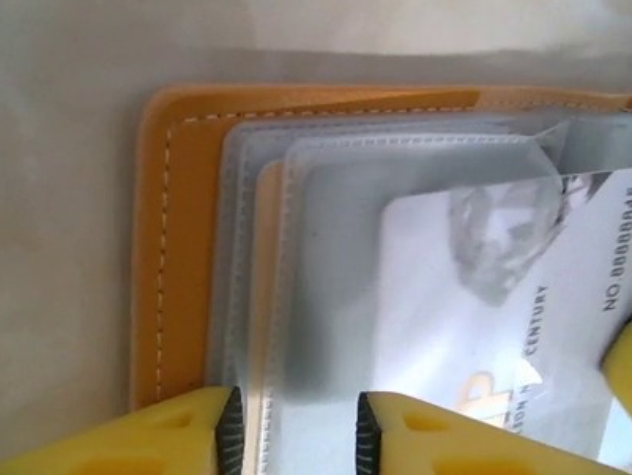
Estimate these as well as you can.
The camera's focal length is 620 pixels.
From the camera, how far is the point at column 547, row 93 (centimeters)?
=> It's roughly 12 centimeters from the lens.
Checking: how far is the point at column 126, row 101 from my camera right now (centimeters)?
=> 8 centimeters, roughly.
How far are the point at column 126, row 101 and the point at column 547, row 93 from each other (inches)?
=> ~3 inches
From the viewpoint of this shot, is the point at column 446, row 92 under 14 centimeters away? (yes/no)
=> Yes
